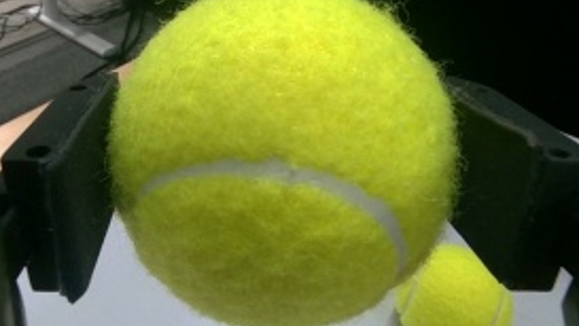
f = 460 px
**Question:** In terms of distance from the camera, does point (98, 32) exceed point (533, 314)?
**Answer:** yes

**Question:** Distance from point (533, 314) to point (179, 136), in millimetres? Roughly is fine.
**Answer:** 345

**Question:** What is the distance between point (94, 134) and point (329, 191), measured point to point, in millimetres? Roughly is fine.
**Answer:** 48

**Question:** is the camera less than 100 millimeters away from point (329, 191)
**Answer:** yes

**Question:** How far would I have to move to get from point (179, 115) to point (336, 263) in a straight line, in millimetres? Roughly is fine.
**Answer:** 36

